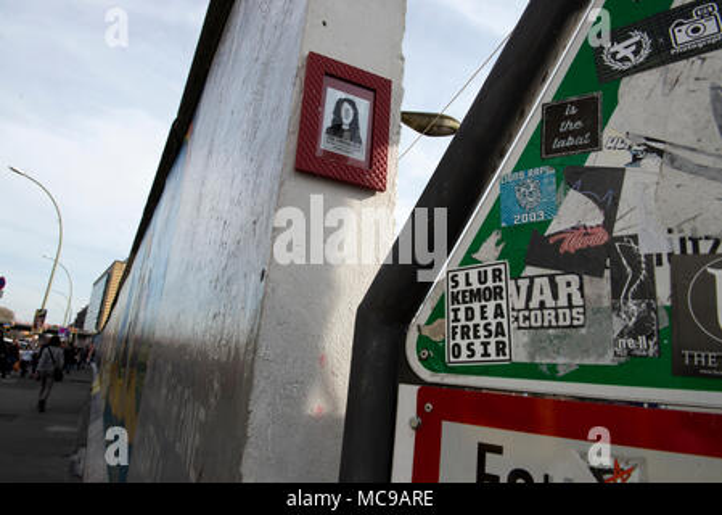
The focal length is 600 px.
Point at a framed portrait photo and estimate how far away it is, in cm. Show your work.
Pixel: (344, 124)
Opposite edges: (330, 58), (356, 184)
Size in pixels = sqrt((356 - 330)^2 + (184 - 58)^2) = 129 px
Actual size ≈ 21.8 cm
Depth = focal length * actual size / size in pixels = 600 * 21.8 / 129 = 101.4 cm
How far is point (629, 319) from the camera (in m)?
0.586
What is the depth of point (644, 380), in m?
0.565
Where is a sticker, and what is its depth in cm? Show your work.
Pixel: (632, 300)
Opposite edges: (627, 237), (639, 356)
Size in pixels = sqrt((639 - 627)^2 + (356 - 237)^2) = 120 px
Actual size ≈ 11.6 cm
Depth = focal length * actual size / size in pixels = 600 * 11.6 / 120 = 58.0 cm
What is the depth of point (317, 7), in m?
1.052
